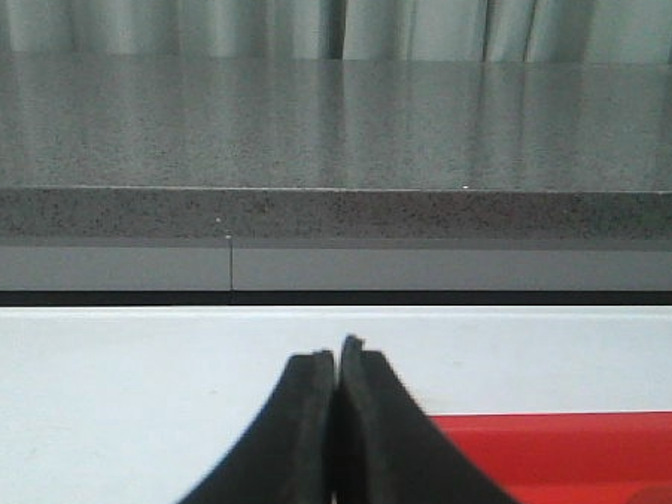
Of pixel <644, 255> and pixel <133, 473>, the one with the larger depth is pixel <644, 255>.
Of pixel <227, 272> and pixel <94, 461>, the one with the larger depth is pixel <227, 272>.
Of pixel <341, 17> and pixel <514, 309>, the one with the larger depth is pixel <341, 17>.
By my estimate, pixel <510, 279> is 57.9 cm from the camera.
The straight-line distance between pixel <341, 17> and pixel <94, 461> is 85.7 cm.
